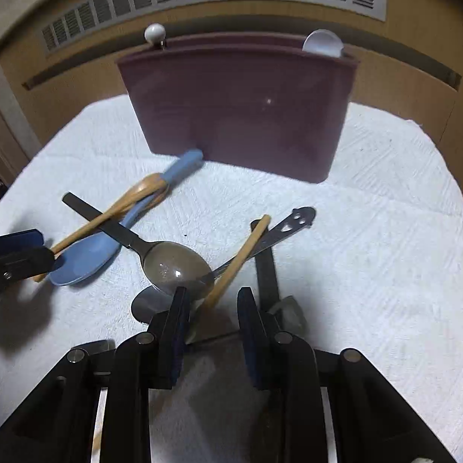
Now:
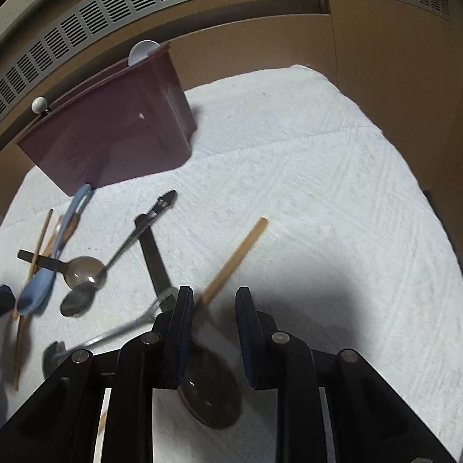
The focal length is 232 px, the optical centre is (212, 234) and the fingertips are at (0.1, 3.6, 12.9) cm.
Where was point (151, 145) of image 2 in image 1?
[295, 145]
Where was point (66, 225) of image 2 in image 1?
[156, 191]
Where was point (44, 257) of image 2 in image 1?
[112, 221]
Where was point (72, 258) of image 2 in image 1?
[157, 239]
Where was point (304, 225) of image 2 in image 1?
[424, 300]
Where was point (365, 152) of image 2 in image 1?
out of view
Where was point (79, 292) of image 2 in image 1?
[167, 291]
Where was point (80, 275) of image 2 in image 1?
[169, 269]
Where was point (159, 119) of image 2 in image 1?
[323, 124]
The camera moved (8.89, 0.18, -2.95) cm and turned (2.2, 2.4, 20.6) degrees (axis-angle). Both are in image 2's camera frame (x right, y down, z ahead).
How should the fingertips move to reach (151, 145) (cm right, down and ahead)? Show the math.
Match in image 1: (295, 145)
Lens distortion: too large to triangulate
Depth ≈ 18.5 cm
Right of the camera ≈ -5.3 cm
Down from the camera ≈ -7.7 cm
From the fingertips = (right, down, depth) - fingertips = (-5.3, -7.7, 18.5) - (0.1, 3.6, 12.9) = (-5.4, -11.3, 5.6) cm
Between the fingers? no
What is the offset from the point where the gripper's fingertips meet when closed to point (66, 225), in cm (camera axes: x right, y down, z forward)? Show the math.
Match in image 1: (156, 191)
Lens distortion: too large to triangulate
Depth ≈ 20.3 cm
Right of the camera ≈ -14.9 cm
Down from the camera ≈ -1.0 cm
From the fingertips = (right, down, depth) - fingertips = (-14.9, -1.0, 20.3) - (0.1, 3.6, 12.9) = (-15.0, -4.6, 7.4) cm
Between the fingers? no
